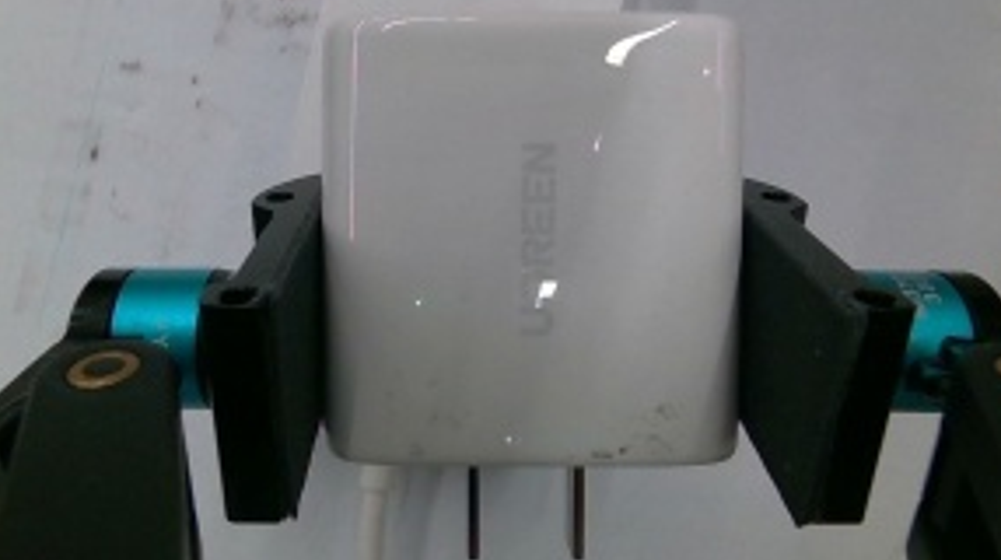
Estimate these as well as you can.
[request] Measured side to side, is the white UGREEN charger at x=530, y=131 larger than 0.8 inches?
[reply] Yep.
[request] Depth estimate for the white UGREEN charger at x=530, y=131, please.
[reply] About 3.0 inches.
